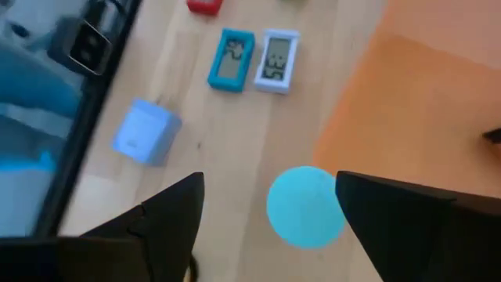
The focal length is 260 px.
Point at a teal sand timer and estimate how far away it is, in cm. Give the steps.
Position in the image: (304, 205)
Edge pixels: (294, 168), (314, 248)
Span in the image = √((314 − 294)² + (248 − 168)²) = 82 px
Actual span ≈ 4.4 cm
Depth = focal length × actual span ÷ span in the image = 260 × 4.4 ÷ 82 = 14.0 cm
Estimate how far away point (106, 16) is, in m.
0.301
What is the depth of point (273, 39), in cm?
26.1
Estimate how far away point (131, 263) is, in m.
0.054
